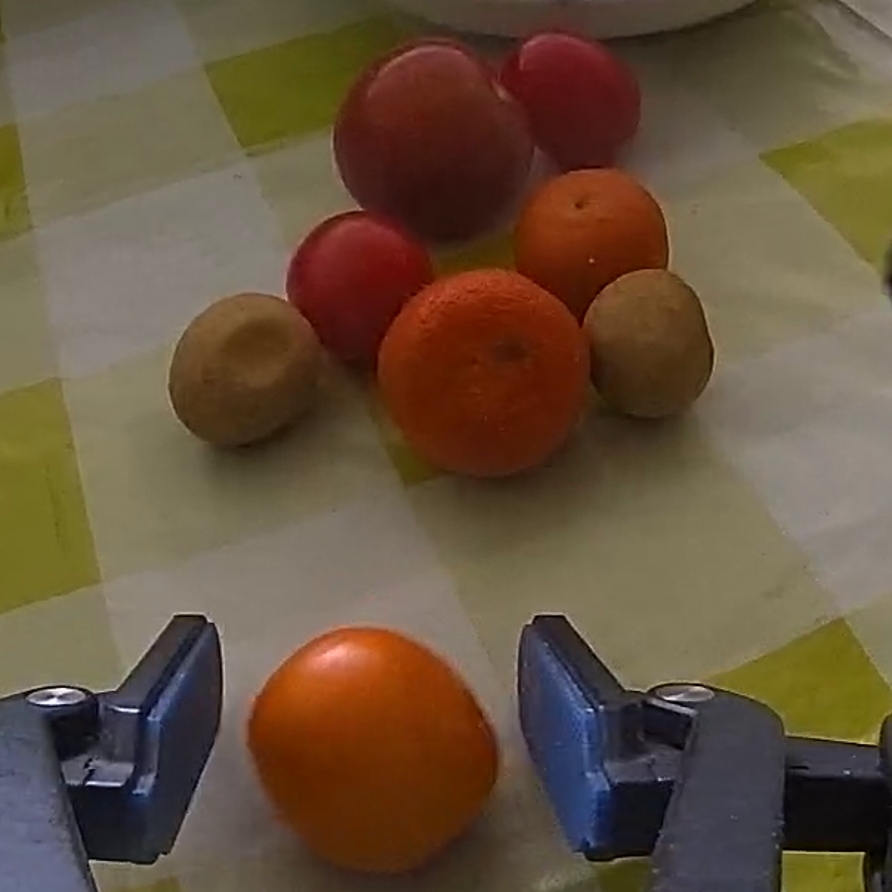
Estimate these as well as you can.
### Relative to the red apple at (434, 142), does the lone orange at (374, 749) belong to the foreground or the background of the shot?
the foreground

### Scanning the photo bottom row first and moving up, which gets encountered earlier, the red apple at (434, 142) or the lone orange at (374, 749)?
the lone orange

### If the red apple at (434, 142) were moved to exactly where the lone orange at (374, 749) is, would it look smaller in the photo?
no

### After mirroring the image top-to-bottom, which would appear higher, the red apple at (434, 142) or the lone orange at (374, 749)?
the lone orange

